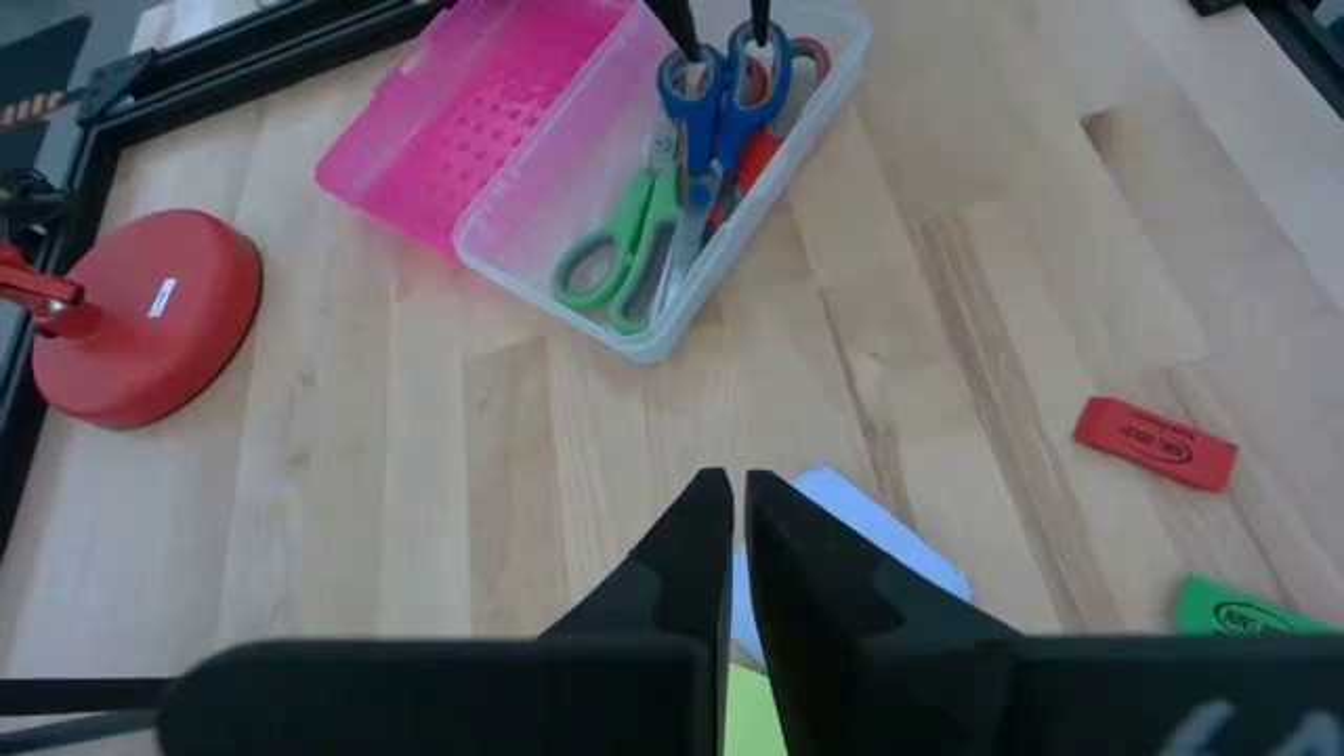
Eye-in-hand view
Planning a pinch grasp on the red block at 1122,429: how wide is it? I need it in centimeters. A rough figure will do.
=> 2 cm
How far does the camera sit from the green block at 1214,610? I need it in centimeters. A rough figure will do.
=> 23 cm
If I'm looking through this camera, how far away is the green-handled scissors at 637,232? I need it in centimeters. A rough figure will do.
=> 35 cm
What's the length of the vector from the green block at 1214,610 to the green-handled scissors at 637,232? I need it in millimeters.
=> 281 mm
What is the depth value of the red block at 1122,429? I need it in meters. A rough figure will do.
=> 0.26 m
